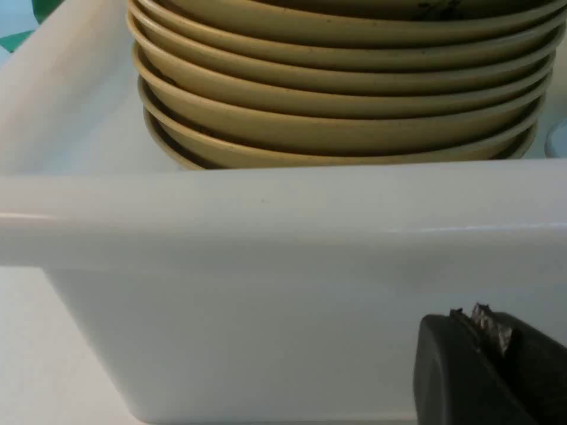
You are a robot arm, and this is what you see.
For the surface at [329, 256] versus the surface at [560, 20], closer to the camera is the surface at [329, 256].
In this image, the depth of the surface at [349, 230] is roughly 12.0 cm.
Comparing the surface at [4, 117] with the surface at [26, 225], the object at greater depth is the surface at [4, 117].
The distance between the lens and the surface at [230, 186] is 12.9 cm.
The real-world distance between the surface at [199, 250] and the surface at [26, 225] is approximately 4.1 cm.
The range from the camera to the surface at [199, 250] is 12.1 cm.
